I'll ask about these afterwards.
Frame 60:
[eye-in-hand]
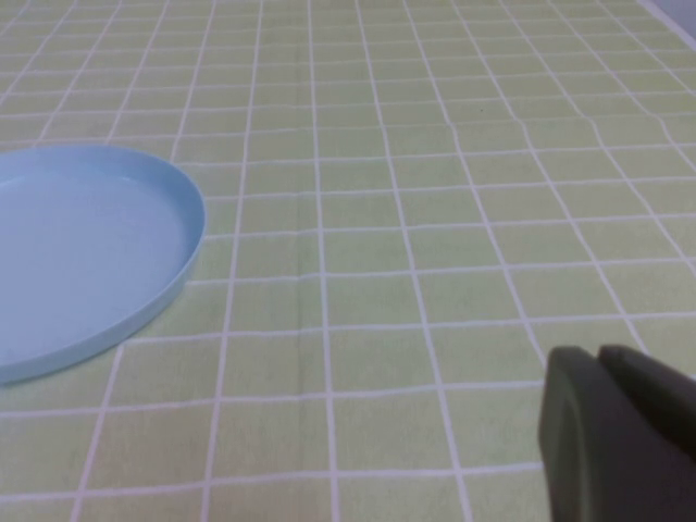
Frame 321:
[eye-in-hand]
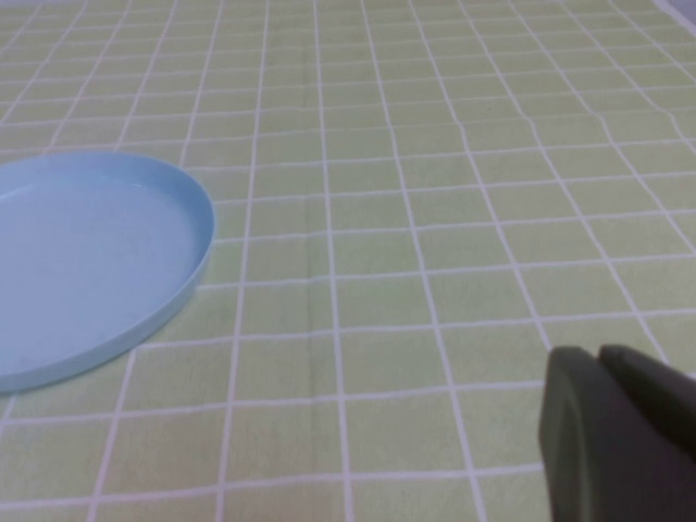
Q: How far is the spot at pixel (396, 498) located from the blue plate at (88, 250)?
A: Somewhere around 8.7 inches.
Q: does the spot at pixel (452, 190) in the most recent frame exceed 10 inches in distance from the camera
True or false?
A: true
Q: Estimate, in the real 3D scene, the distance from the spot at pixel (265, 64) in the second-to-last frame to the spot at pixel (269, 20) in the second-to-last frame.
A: Around 3.8 inches.
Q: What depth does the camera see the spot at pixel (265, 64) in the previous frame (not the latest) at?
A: The spot at pixel (265, 64) in the previous frame (not the latest) sits about 21.4 inches away.
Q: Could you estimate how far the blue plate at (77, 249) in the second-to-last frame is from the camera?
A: The blue plate at (77, 249) in the second-to-last frame sits about 14.1 inches away.
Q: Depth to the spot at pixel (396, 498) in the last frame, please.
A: The camera is 9.7 inches from the spot at pixel (396, 498) in the last frame.
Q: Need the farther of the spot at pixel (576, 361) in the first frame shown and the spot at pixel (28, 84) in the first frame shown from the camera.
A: The spot at pixel (28, 84) in the first frame shown is further away.
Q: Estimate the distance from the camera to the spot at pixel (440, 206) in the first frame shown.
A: I'd estimate 15.3 inches.
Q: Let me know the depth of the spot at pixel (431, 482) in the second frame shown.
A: It's about 9.9 inches away.
